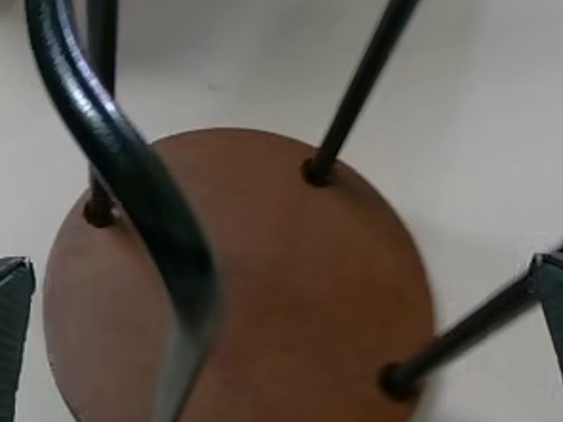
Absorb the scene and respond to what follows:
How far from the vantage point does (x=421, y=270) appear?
0.736 feet

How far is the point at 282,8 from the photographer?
26.3 cm

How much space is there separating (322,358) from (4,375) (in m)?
0.129

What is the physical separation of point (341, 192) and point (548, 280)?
0.129m

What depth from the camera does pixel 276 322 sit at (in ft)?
0.683

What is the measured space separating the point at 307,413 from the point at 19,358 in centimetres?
11.8

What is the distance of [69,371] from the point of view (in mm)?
190

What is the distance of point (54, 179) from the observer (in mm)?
215

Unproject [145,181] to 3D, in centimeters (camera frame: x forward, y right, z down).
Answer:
(9.0, -1.7, -0.4)

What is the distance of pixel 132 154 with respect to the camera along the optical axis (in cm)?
8.9

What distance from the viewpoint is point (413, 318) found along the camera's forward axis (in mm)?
217

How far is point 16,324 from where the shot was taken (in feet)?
0.301

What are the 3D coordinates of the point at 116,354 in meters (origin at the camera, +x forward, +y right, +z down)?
(0.194, -0.043, 0.038)

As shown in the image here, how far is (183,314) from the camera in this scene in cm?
10.2

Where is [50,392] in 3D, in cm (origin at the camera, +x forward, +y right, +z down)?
(18.9, -6.0, 4.7)
